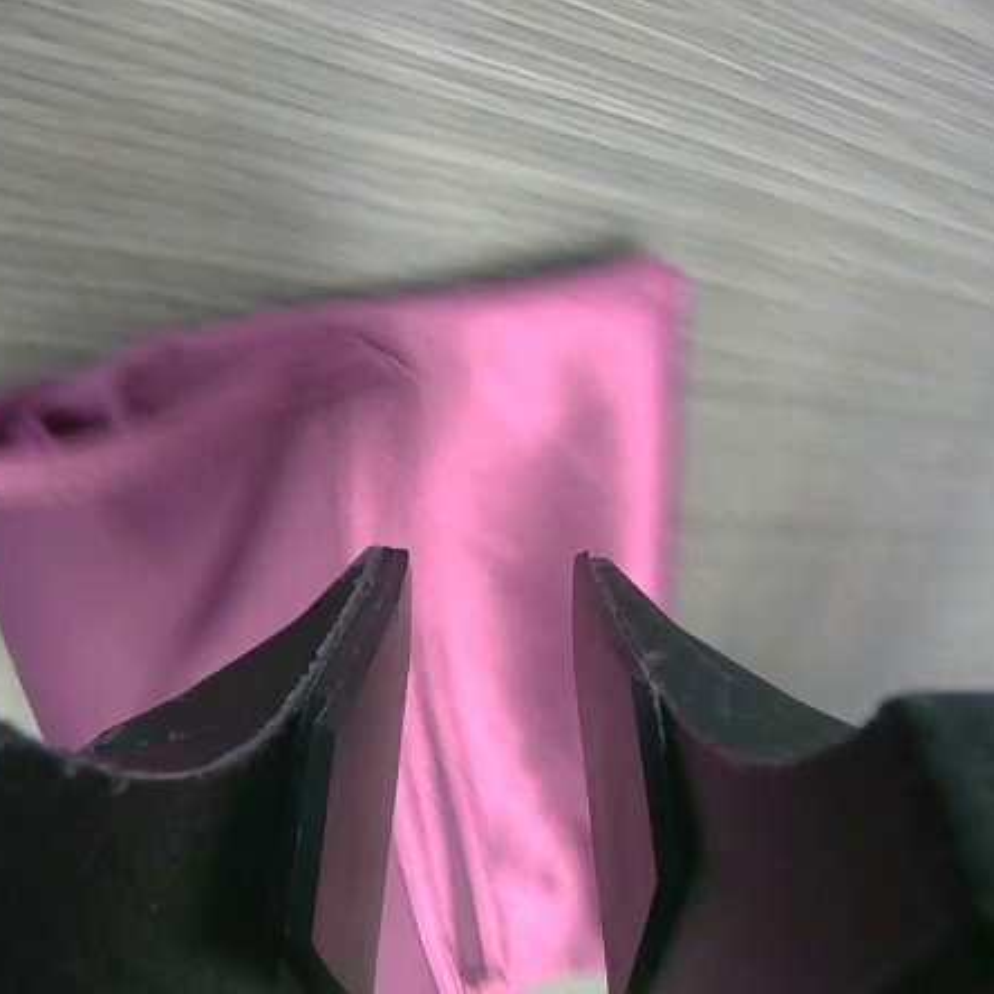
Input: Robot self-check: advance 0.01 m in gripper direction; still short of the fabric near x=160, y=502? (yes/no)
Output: Yes.
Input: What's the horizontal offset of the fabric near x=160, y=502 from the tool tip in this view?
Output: 67 mm to the left.
